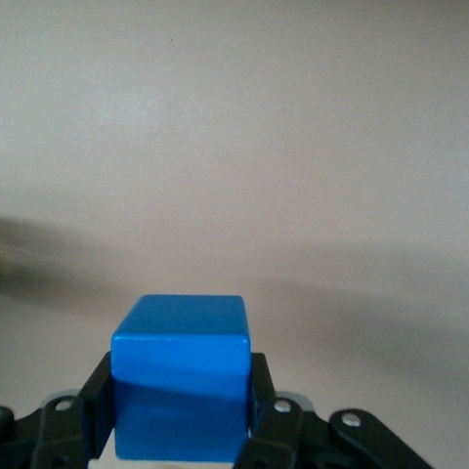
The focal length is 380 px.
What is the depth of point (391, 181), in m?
0.34
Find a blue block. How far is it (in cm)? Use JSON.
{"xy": [181, 349], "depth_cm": 13.6}
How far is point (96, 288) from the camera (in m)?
0.41
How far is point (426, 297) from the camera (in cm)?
35.2
